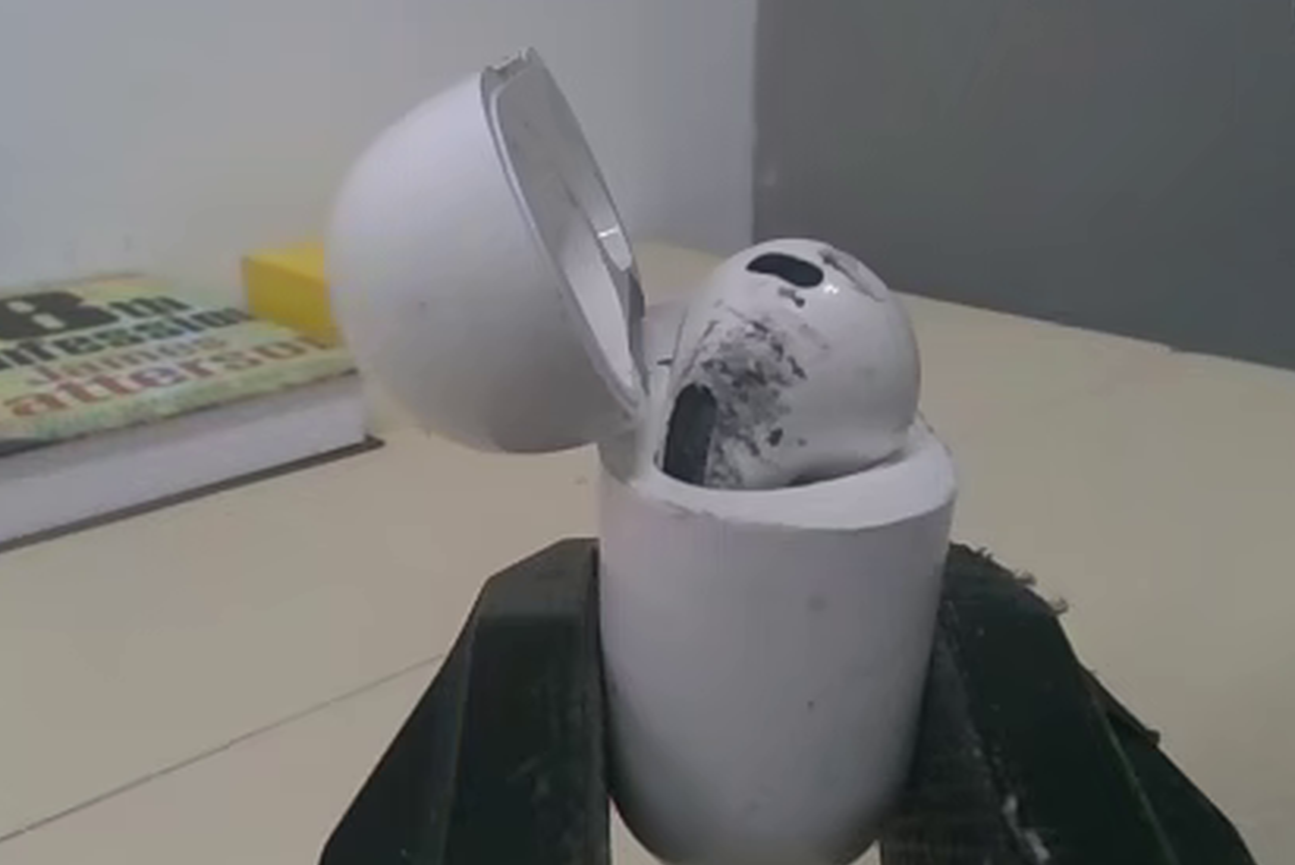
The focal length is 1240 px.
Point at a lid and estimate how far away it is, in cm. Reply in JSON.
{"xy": [488, 300], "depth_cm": 6.3}
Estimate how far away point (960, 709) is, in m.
0.07
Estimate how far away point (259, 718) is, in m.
0.31
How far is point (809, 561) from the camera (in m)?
0.07
